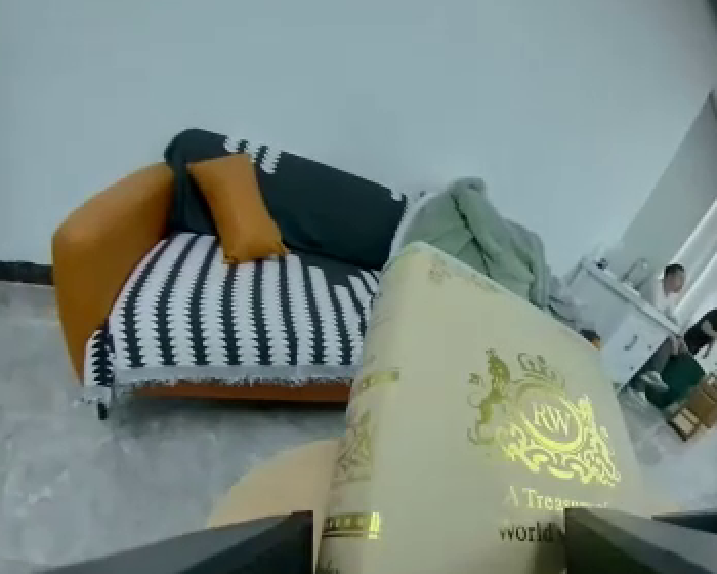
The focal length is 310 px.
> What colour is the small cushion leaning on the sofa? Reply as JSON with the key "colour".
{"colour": "orange"}
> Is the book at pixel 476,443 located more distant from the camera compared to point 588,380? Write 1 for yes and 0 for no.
0
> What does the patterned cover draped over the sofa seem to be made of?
It seems to be made of woven or knitted fabric with a fringed edge.
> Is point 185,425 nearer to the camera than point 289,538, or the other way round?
Point 289,538 sits closer.
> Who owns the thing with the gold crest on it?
Can't tell from the photo.
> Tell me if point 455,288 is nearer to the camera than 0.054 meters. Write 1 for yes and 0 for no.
0
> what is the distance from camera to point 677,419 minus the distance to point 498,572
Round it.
Around 1.92 meters deeper.
